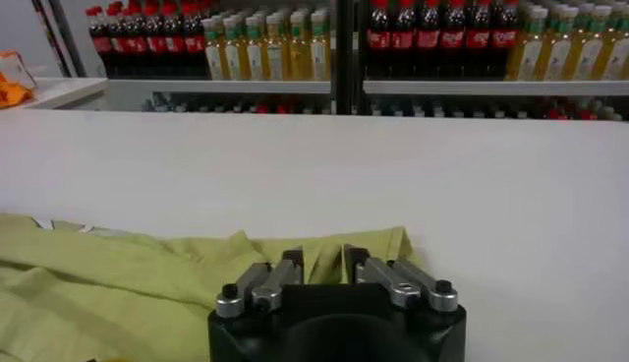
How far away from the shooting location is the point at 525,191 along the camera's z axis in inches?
14.69

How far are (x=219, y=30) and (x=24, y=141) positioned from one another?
69.6 centimetres

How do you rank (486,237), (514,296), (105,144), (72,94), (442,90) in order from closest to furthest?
(514,296) < (486,237) < (105,144) < (72,94) < (442,90)

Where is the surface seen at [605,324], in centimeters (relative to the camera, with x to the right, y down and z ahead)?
(21.1, 10.0, 23.5)

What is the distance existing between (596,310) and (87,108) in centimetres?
112.2

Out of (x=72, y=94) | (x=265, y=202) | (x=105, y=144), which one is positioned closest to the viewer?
(x=265, y=202)

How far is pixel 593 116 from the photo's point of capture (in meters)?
1.040

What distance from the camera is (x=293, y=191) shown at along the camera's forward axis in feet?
1.289

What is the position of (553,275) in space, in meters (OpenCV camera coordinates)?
(0.202, 0.076, 0.273)

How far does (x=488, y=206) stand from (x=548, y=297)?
11.9cm

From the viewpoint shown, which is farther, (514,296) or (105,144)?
(105,144)

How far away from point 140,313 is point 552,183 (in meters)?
0.453

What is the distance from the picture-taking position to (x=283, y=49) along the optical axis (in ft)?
3.428

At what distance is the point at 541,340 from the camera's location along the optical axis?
0.227 metres

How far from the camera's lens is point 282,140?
1.678ft

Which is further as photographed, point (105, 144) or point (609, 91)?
point (609, 91)

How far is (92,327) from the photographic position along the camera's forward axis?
0.238 m

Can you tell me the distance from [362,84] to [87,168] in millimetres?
783

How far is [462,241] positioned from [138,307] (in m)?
0.291

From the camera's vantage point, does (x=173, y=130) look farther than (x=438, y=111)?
No

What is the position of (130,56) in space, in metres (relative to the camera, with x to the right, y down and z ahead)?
(-0.665, -0.462, 1.143)

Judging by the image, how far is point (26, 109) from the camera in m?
0.686

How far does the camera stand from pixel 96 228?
0.344 meters
